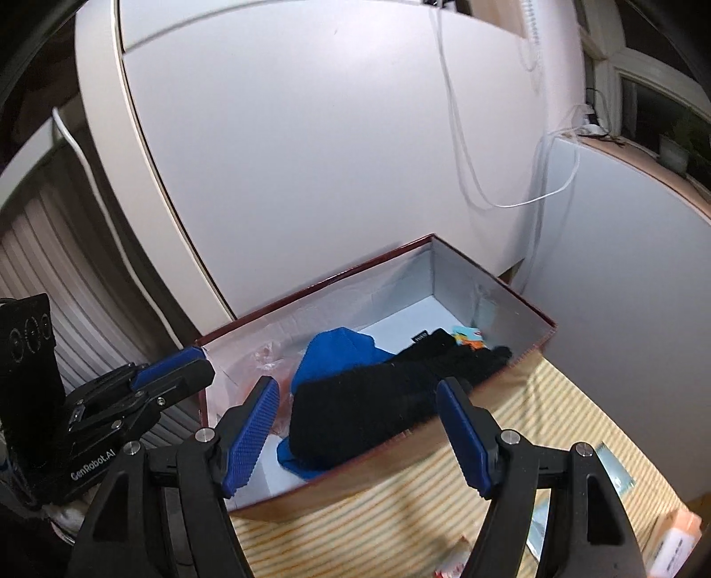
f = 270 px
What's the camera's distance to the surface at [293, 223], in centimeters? Roughly 27.9 centimeters.
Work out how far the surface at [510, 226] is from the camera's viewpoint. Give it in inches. The camera is 19.3 inches from the surface at [510, 226].
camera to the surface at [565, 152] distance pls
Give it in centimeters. The depth is 36.3 centimeters.
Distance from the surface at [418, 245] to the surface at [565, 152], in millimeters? Looks like 424 millimeters.
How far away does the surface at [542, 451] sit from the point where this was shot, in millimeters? Depth: 65 millimeters.
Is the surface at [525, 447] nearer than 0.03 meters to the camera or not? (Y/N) N
